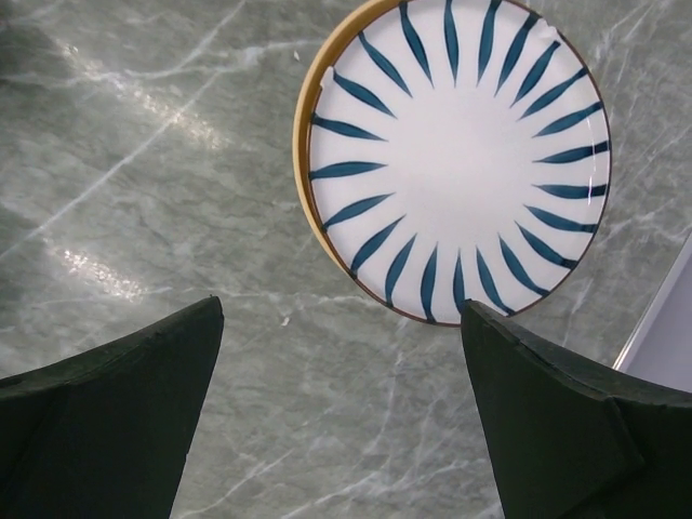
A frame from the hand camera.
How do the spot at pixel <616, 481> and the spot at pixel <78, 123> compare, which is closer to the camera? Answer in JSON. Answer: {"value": "spot at pixel <616, 481>"}
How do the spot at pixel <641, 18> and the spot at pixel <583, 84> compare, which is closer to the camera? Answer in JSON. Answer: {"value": "spot at pixel <583, 84>"}
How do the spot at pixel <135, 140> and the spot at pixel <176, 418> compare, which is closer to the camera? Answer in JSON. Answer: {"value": "spot at pixel <176, 418>"}
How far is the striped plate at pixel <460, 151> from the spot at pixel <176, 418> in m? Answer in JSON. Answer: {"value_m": 0.223}
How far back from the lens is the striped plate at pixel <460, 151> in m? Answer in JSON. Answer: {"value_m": 0.270}
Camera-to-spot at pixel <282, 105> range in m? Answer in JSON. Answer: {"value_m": 0.293}
